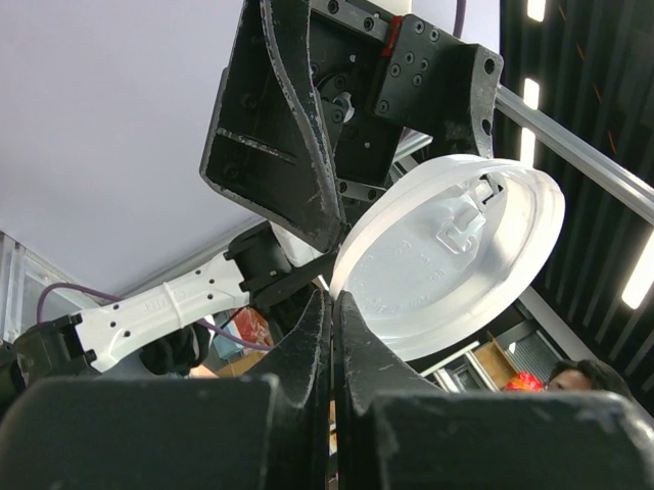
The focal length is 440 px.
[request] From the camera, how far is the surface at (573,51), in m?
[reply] Maybe 3.350m.
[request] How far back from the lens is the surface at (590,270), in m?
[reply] It's roughly 3.985m from the lens.
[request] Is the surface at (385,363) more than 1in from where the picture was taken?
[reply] yep
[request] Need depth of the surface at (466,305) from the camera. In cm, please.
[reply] 18.7cm from the camera.
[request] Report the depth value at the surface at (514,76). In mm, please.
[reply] Looks like 3850mm.
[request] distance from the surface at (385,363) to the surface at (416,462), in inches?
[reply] About 2.2in.
